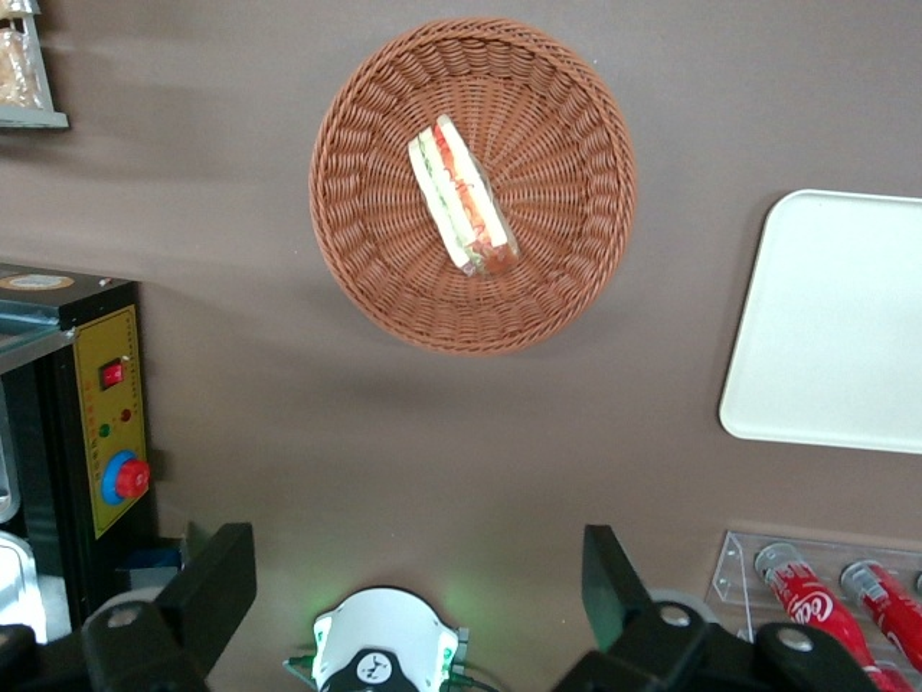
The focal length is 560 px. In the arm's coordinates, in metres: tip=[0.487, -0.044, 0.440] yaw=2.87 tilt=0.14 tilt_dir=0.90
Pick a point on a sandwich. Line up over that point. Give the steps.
Sandwich: at (463, 196)
Going straight down, the gripper lands at: (473, 281)
Gap right in the image ≈ -0.004 m
Gap up in the image ≈ 0.086 m
Image right, in the arm's axes = (cos(yaw), sin(yaw)) = (cos(2.87), sin(2.87)) = (-0.963, 0.268)
Image up, in the arm's axes = (-sin(yaw), cos(yaw)) = (-0.268, -0.963)
Move = gap right · image right + gap up · image up = -0.004 · (-0.963, 0.268) + 0.086 · (-0.268, -0.963) = (-0.019, -0.084) m
Target = tip + move = (0.487, -0.044) + (-0.019, -0.084) = (0.468, -0.128) m
Distance to move = √((-0.019)² + (-0.084)²) = 0.086 m
Already lined up (within 0.02 m)? 0.086 ≥ 0.02, so no
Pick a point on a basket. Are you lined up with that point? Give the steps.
Basket: at (360, 247)
Going straight down, the gripper lands at: (473, 281)
Gap right in the image ≈ -0.111 m
Gap up in the image ≈ 0.038 m
Image right, in the arm's axes = (cos(yaw), sin(yaw)) = (cos(2.87), sin(2.87)) = (-0.963, 0.268)
Image up, in the arm's axes = (-sin(yaw), cos(yaw)) = (-0.268, -0.963)
Move = gap right · image right + gap up · image up = -0.111 · (-0.963, 0.268) + 0.038 · (-0.268, -0.963) = (0.097, -0.066) m
Target = tip + move = (0.487, -0.044) + (0.097, -0.066) = (0.584, -0.110) m
Distance to move = √(0.097² + (-0.066)²) = 0.117 m
Lined up (within 0.02 m)? 0.117 ≥ 0.02, so no
